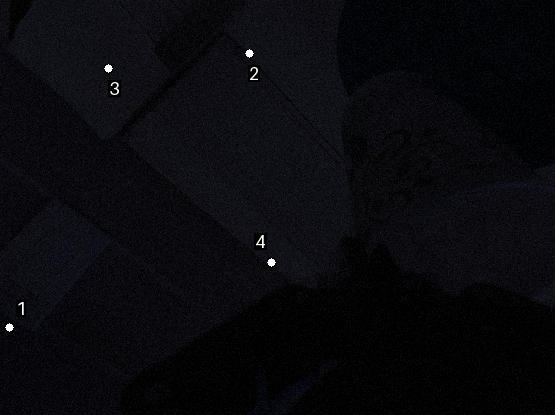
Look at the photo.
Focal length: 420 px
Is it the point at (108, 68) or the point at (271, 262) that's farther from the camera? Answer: The point at (271, 262)
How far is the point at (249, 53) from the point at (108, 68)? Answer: 5.4 inches
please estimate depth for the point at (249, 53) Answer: 17.4 inches
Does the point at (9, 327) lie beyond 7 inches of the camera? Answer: Yes
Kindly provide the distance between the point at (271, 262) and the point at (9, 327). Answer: 10.4 inches
